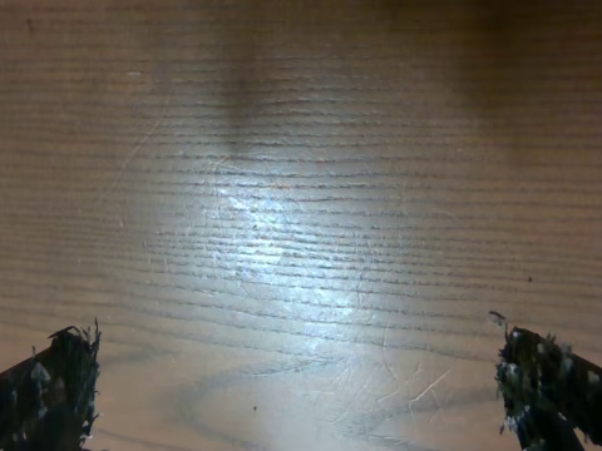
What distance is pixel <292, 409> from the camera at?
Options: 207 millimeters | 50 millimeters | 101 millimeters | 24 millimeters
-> 207 millimeters
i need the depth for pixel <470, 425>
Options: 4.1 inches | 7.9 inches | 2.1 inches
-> 7.9 inches
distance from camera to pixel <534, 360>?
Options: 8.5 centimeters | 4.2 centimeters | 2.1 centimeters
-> 8.5 centimeters
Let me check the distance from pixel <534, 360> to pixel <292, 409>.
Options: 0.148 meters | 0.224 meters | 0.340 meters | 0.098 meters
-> 0.148 meters
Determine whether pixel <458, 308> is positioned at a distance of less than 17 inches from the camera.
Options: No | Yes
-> Yes
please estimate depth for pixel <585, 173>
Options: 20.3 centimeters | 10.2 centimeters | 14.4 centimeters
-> 14.4 centimeters
